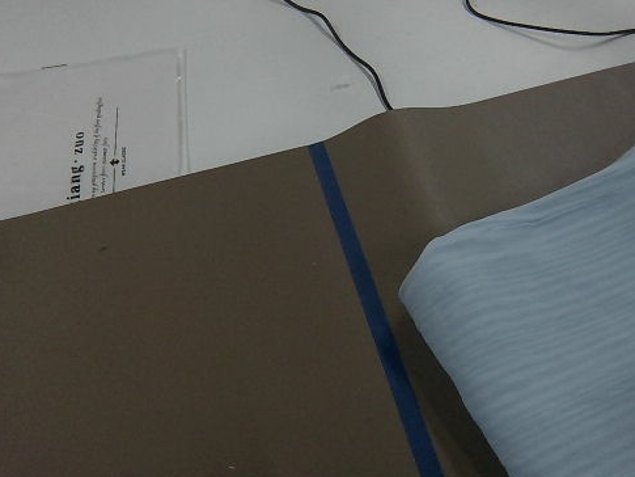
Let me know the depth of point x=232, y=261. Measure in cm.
33.8 centimeters
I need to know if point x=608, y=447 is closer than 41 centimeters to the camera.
Yes
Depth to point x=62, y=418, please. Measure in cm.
29.9 centimeters
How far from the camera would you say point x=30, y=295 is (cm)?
33.8 centimeters
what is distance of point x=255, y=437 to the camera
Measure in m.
0.285 meters
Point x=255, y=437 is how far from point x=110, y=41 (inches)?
18.5 inches
